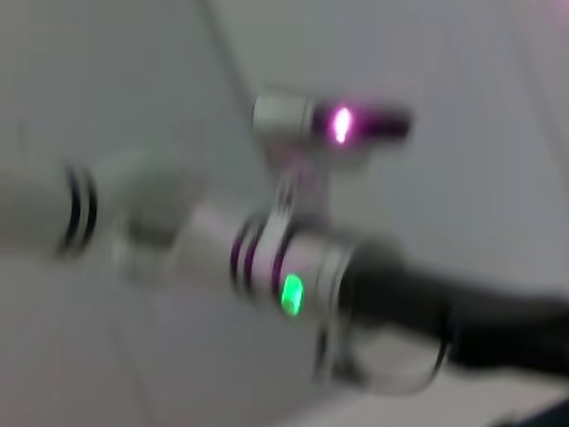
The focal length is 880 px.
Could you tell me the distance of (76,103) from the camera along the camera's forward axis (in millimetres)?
1230

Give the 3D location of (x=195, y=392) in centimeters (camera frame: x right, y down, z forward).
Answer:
(-13.7, 27.5, 136.5)

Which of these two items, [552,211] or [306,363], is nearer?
[552,211]

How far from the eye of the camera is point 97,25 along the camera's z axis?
1.227 m

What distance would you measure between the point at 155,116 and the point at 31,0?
230 millimetres

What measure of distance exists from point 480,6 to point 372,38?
188mm

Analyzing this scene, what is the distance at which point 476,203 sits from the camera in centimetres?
88.4

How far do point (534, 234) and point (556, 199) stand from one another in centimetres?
6.2

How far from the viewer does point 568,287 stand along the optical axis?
2.671ft

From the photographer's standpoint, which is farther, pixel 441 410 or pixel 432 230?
pixel 432 230

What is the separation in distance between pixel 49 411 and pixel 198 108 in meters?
0.495

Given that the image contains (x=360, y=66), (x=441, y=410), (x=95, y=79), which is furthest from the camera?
(x=95, y=79)

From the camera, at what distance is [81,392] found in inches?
51.71

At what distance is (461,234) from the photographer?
3.074 feet

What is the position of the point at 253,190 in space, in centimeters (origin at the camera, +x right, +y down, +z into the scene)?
(-4.6, -3.4, 132.5)

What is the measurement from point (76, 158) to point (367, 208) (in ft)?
1.394

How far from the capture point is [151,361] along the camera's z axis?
133.4 centimetres

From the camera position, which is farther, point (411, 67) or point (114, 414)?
point (114, 414)

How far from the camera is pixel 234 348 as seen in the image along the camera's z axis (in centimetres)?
136.9

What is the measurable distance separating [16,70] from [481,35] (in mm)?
695

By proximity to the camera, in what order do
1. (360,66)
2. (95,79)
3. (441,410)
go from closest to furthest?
(441,410)
(360,66)
(95,79)

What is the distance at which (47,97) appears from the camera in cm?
121.8

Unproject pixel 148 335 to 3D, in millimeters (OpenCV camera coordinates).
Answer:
(-204, 183, 1325)
